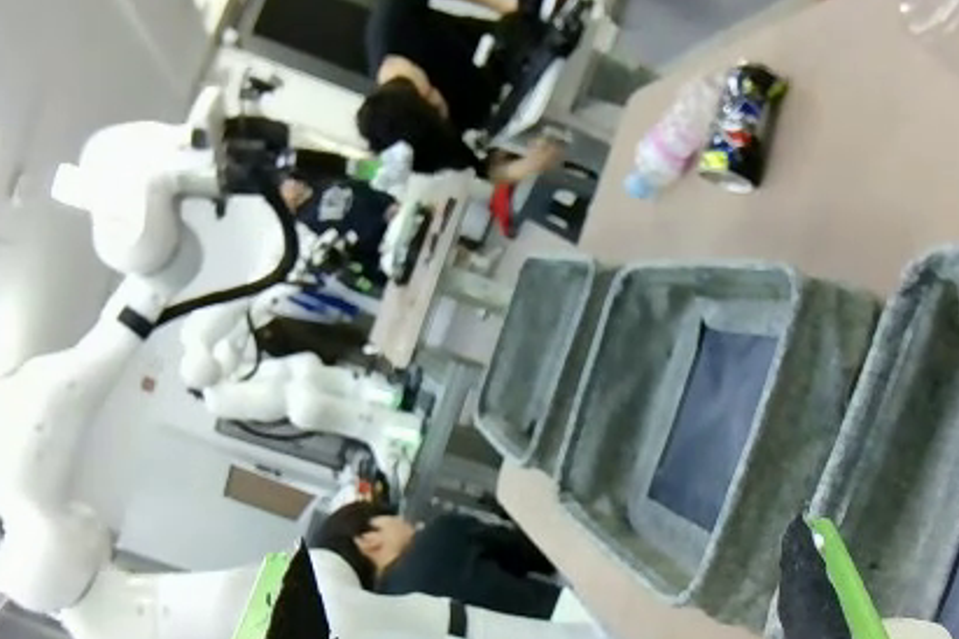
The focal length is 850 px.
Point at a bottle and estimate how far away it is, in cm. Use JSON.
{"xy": [675, 141], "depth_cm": 86.8}
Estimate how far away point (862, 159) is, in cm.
58.8
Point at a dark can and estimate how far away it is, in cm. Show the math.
Position in the image: (731, 159)
Endpoints: (714, 119), (768, 134)
Apparent size = √((768 − 714)² + (134 − 119)²) = 56 px
True size ≈ 5.0 cm
Depth = focal length × true size ÷ apparent size = 850 × 5.0 ÷ 56 = 75.9 cm
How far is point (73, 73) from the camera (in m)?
3.44
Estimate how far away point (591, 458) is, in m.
0.74
